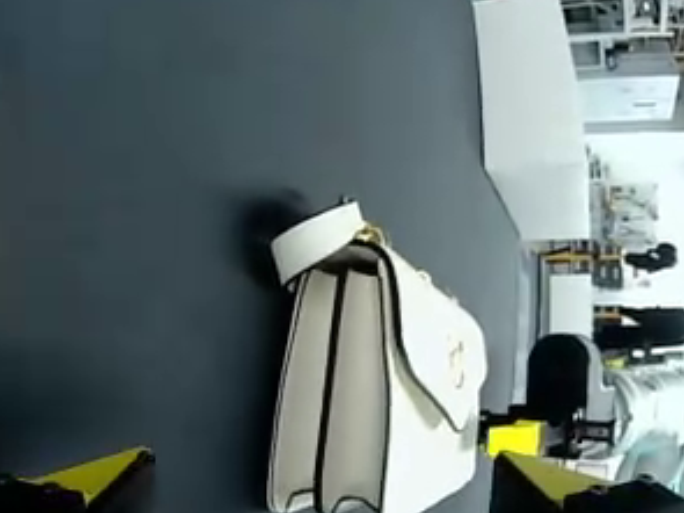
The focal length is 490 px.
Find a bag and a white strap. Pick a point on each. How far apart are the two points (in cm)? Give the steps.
Bag: at (386, 353), depth: about 21.4 cm
White strap: at (325, 235), depth: about 21.5 cm
Offset in the image plane: about 5.8 cm
Depth offset = 21.5 - 21.4 = 0.1 cm
Distance = sqrt(offset in the image plane^2 + depth offset^2) = sqrt(5.8^2 + 0.1^2) = 5.8 cm
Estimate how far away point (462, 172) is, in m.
0.552
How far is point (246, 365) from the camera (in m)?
0.223
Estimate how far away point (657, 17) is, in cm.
287.0
